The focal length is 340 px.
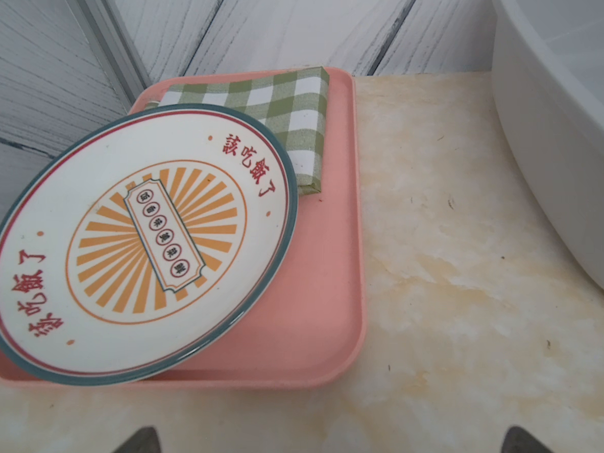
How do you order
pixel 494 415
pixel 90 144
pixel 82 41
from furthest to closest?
pixel 82 41 > pixel 90 144 > pixel 494 415

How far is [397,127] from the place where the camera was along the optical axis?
30.3 centimetres

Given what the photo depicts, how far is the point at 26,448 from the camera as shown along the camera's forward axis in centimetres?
17.8

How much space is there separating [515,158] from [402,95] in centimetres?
12.8

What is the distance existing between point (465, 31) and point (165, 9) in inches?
12.16

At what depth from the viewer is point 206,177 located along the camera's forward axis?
0.261 meters

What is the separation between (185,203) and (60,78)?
0.682 feet

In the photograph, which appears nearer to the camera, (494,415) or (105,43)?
(494,415)

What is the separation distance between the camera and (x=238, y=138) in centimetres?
26.4

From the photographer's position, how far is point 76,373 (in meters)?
0.178

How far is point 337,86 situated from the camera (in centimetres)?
34.8

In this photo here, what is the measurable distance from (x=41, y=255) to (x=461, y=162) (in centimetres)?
30.8

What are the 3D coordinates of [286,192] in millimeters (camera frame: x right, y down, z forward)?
(-9, -20, 227)

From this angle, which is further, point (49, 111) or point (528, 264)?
point (49, 111)

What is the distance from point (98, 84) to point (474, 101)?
38.5 centimetres

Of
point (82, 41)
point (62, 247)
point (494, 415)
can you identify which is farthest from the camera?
point (82, 41)

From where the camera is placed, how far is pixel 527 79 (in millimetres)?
203

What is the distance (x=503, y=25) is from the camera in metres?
0.224

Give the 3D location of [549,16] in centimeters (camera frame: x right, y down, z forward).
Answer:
(22.1, -17.5, 30.1)

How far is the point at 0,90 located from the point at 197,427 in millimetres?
301

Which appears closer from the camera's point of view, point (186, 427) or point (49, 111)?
point (186, 427)

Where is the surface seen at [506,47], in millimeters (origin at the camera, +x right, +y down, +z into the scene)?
(142, -116, 236)

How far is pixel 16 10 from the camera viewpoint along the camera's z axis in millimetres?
306
